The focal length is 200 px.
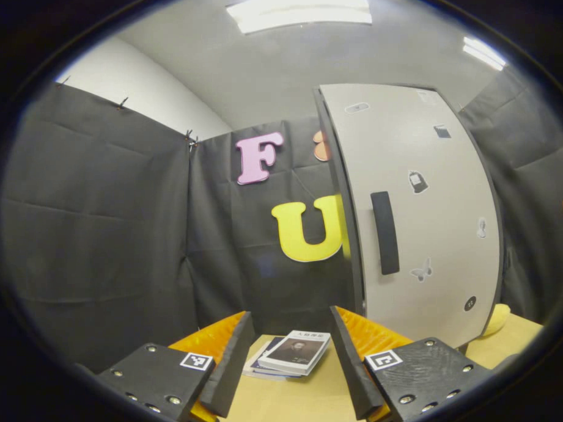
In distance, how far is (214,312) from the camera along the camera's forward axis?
36.48 inches

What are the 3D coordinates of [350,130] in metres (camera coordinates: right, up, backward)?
(0.160, 0.215, -0.403)

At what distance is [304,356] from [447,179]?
2.307ft

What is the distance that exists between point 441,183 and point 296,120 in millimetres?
1093

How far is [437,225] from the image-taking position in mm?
300

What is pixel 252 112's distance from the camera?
2.573m

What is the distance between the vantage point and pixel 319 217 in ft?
3.128

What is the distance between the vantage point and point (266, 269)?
0.946m

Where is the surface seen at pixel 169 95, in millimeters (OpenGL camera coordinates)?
(-1228, 1432, -1498)

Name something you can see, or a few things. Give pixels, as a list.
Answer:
- worktop [290, 403]

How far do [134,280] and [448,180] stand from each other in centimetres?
118.3

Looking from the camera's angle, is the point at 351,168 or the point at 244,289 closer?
the point at 351,168

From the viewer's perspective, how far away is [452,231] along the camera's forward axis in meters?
0.286

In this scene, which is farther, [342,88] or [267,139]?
[267,139]

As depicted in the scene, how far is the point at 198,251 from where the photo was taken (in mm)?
1018

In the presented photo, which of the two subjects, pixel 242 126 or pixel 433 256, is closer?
pixel 433 256

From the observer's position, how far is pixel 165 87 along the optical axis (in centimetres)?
142.4

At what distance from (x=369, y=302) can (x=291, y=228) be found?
669 mm
